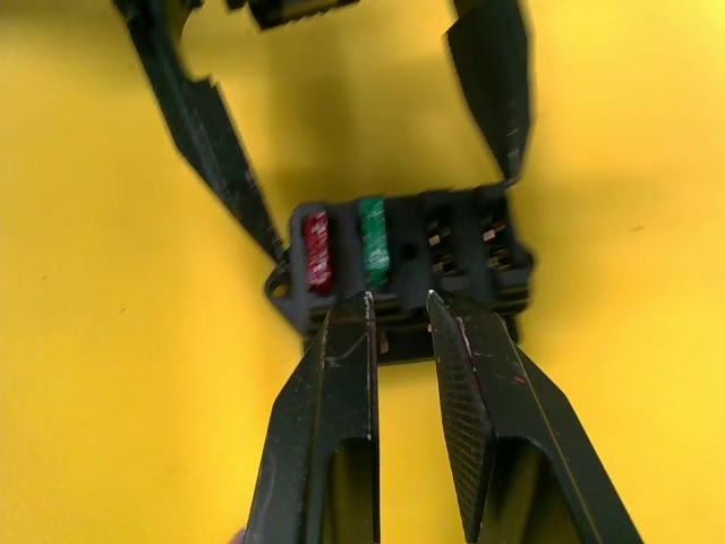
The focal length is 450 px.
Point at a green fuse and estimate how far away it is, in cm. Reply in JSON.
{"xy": [370, 209], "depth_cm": 13.2}
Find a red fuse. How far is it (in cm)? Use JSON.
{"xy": [315, 221], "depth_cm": 13.1}
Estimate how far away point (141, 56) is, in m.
0.119
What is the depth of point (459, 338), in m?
0.073
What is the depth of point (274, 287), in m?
0.135
